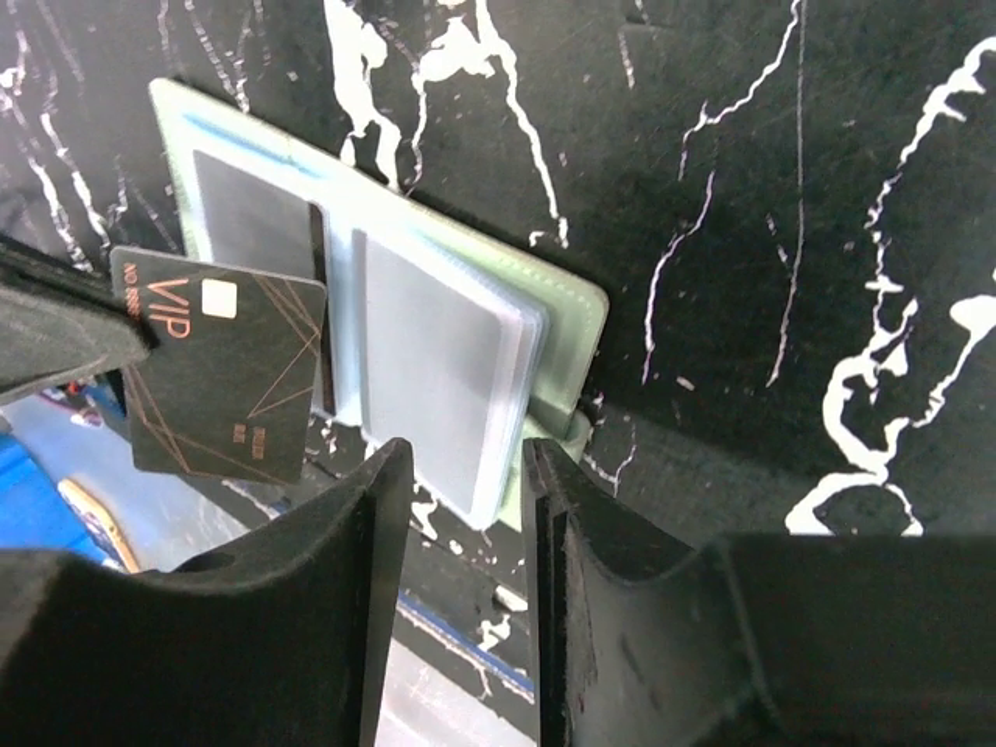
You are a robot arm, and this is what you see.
my fingertips and the black VIP card seen at 220,396, less than 6 inches apart? yep
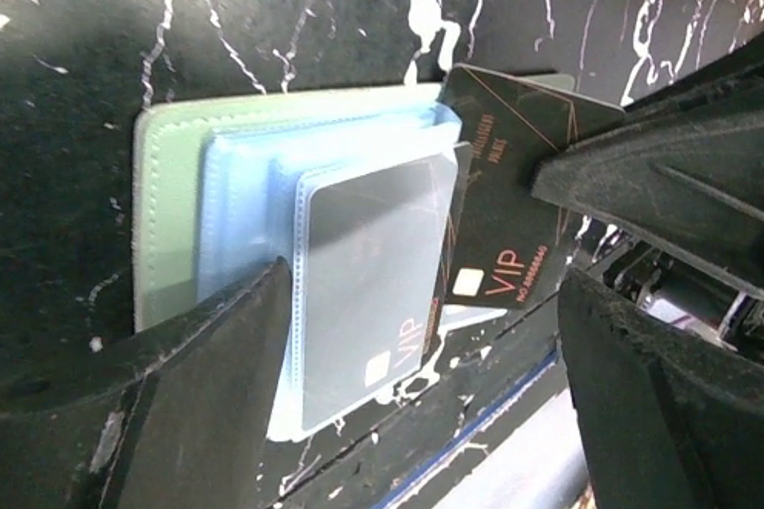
my fingertips and the black VIP card seen at 517,239, less than 4.8 inches apart? yep
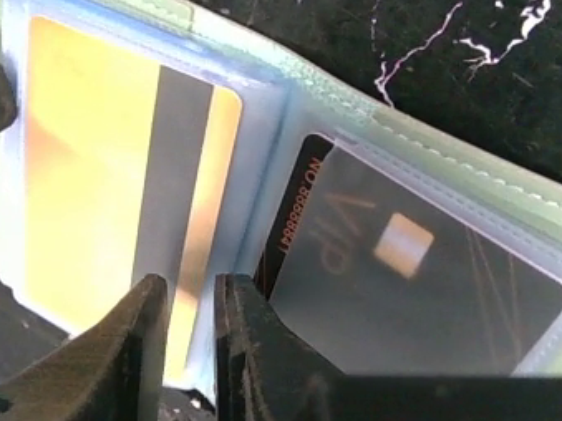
my fingertips and the dark card seen at 373,272, less than 3 inches apart? yep
